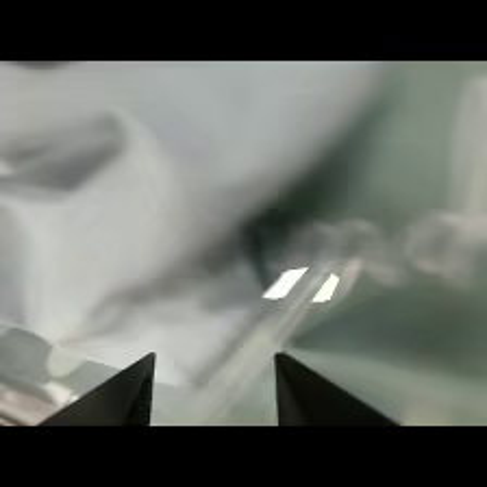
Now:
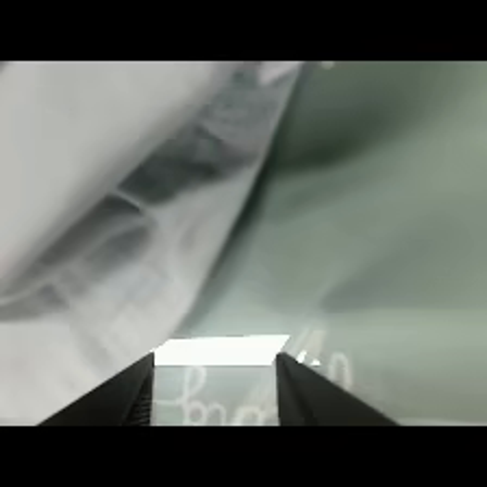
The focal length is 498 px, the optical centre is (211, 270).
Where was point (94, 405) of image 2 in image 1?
on the gripper
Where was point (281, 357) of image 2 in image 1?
on the gripper
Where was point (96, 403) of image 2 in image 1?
on the gripper
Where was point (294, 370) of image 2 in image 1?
on the gripper
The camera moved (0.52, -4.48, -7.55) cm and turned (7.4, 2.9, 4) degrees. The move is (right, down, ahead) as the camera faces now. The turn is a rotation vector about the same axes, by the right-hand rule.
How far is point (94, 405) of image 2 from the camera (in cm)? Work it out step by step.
In image 1: it moves with the camera, so can't triangulate
Depth: about 14.1 cm
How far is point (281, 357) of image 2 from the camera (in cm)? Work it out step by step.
In image 1: it moves with the camera, so can't triangulate
Depth: about 18.8 cm
